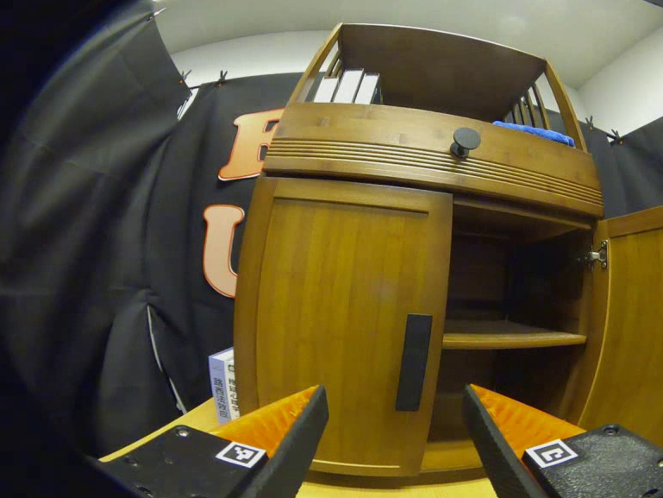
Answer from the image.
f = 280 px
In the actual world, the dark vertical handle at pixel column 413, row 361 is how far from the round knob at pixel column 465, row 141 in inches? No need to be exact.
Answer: About 13 inches
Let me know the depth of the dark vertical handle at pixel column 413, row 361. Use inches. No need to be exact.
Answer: About 12 inches
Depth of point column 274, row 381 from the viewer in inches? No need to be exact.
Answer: About 13 inches
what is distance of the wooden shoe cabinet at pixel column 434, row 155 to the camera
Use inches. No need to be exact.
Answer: About 14 inches
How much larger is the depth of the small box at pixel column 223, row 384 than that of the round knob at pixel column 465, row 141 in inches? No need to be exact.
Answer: About 6 inches
